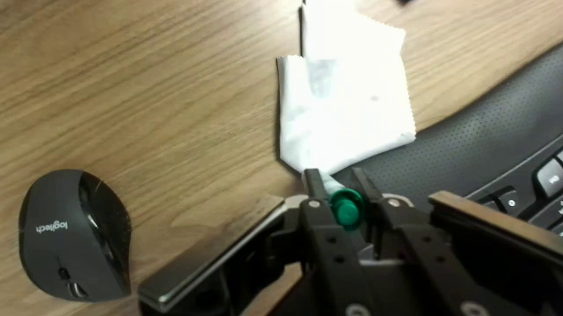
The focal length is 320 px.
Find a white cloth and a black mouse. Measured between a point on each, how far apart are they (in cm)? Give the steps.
White cloth: at (351, 96), depth ≈ 25.4 cm
Black mouse: at (72, 237), depth ≈ 21.3 cm
Difference across the image ≈ 21.8 cm
Depth difference = 25.4 - 21.3 = 4.1 cm
Total distance = sqrt(difference across the image^2 + depth difference^2) = sqrt(21.8^2 + 4.1^2) = 22.2 cm
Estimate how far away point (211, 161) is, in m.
0.255
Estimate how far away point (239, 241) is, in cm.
10.5
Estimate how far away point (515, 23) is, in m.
0.268
